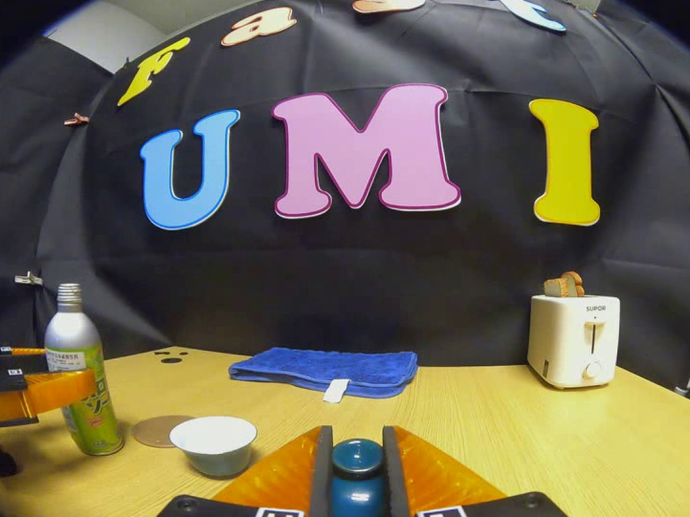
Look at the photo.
How far would I have to move to get from the point at (x=500, y=293) to the point at (x=544, y=114) in a straight line, in m? Leave out the unit. Answer: 0.420
Could you estimate how far the point at (x=297, y=383) is from the camera, in m? Leave out the unit. Answer: 0.495
Depth reading at the point at (x=500, y=293), in m? Leave out the unit. Answer: 0.523
How far apart are the point at (x=547, y=340) and the point at (x=205, y=203) in real space, point to point, in m? Leave out the unit. Answer: 0.777
is the point at (x=286, y=200) closer than 1.4 m to the camera Answer: Yes.
How much distance separates the camera from the point at (x=547, y=340), in m? Leave out the unit. Answer: 0.384
How much is the distance from the point at (x=297, y=383) to the point at (x=286, y=200), in m? Leave out the unit. Answer: 0.416
